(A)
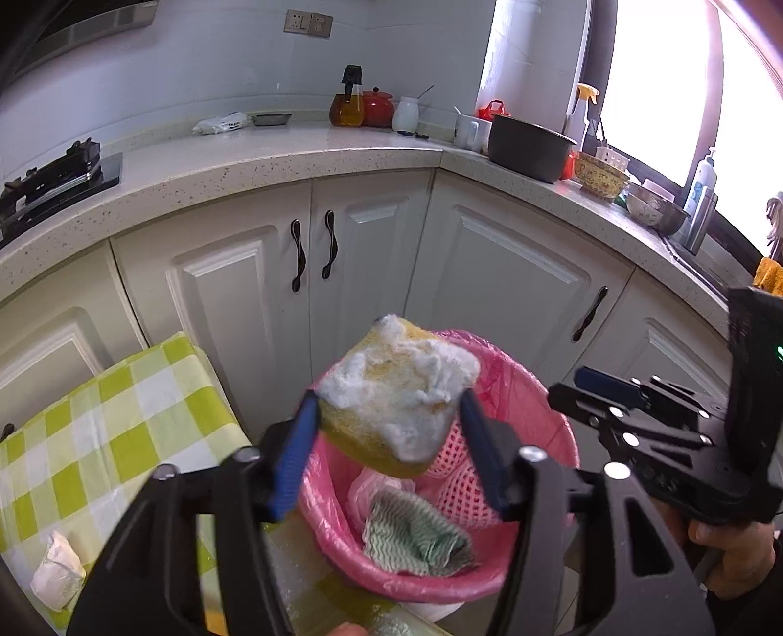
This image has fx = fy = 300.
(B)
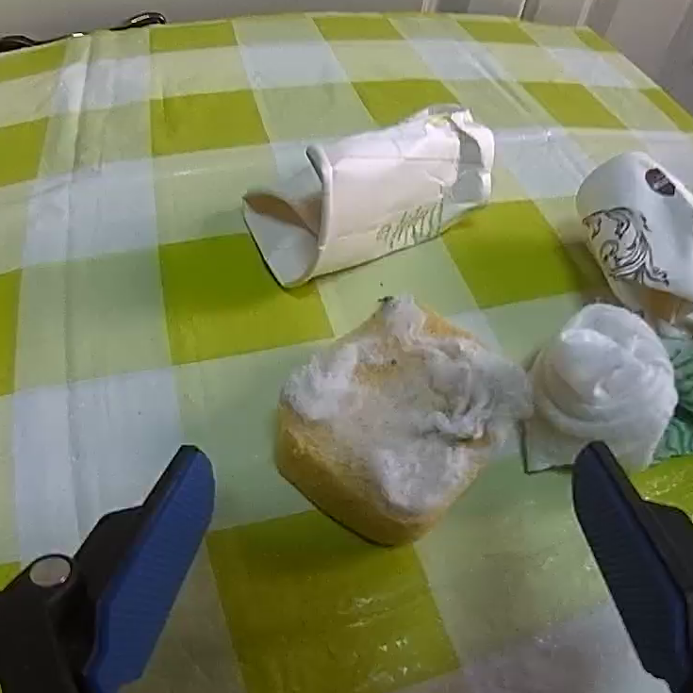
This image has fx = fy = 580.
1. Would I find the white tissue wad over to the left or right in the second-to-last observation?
left
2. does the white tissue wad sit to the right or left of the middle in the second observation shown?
right
